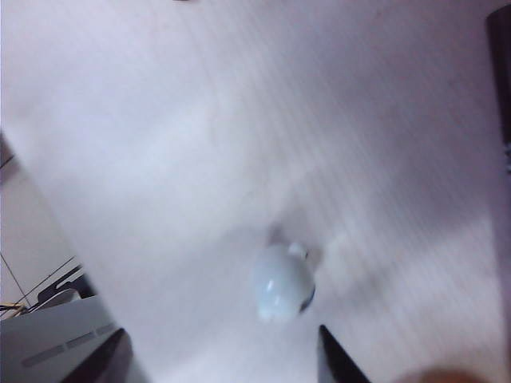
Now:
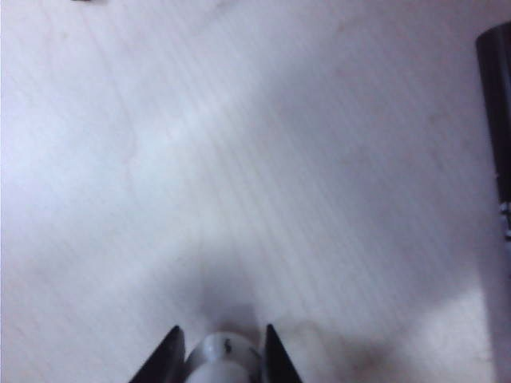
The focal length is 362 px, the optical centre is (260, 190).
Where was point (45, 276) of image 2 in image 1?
[150, 206]
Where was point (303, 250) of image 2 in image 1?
[345, 186]
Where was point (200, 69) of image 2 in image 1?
[268, 49]
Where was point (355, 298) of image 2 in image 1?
[386, 223]
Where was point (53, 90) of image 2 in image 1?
[157, 68]
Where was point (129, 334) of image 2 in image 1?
[211, 249]
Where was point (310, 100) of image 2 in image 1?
[353, 71]
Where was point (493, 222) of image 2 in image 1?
[500, 163]
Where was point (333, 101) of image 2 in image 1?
[371, 71]
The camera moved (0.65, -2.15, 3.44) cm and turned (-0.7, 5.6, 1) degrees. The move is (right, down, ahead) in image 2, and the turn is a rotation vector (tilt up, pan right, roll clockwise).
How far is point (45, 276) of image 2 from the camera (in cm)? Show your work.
Match in image 1: (150, 206)
Lens distortion: small
Corrected for the turn = (150, 206) rotated by (0.7, -5.6, -1) degrees = (110, 204)
Parallax in y = 204 - 276 = -72 px
Pixels from centre = 204 - 190 = 14 px
Depth = (focal length · move down - pixels from centre · move ahead) / parallax = (362 · (-2.15) - 14 · 3.44) / (-72) = (-778.3 - 48.16) / (-72) = -826.46 / (-72) = 11.5 cm
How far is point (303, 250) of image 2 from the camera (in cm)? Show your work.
Match in image 1: (345, 186)
Lens distortion: small
Corrected for the turn = (345, 186) rotated by (0.7, -5.6, -1) degrees = (308, 181)
Parallax in y = 181 - 250 = -69 px
Pixels from centre = 181 - 190 = -9 px
Depth = (focal length · move down - pixels from centre · move ahead) / parallax = (362 · (-2.15) - (-9) · 3.44) / (-69) = (-778.3 - (-30.96)) / (-69) = -747.34 / (-69) = 10.8 cm
